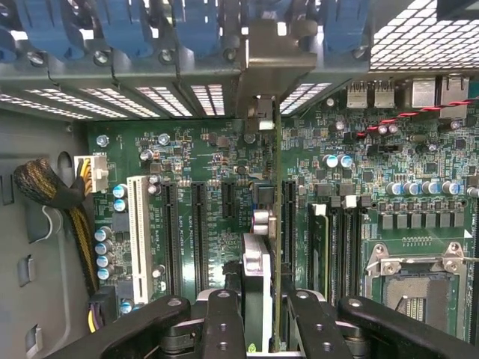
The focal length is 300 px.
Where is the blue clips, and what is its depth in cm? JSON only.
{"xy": [120, 29], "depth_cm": 7.9}
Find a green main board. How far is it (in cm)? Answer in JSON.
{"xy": [187, 150], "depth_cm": 20.3}
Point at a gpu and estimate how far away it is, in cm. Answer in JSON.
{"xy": [276, 225], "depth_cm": 13.2}
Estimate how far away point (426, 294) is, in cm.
21.4
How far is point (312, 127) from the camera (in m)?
0.20
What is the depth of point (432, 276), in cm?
21.3
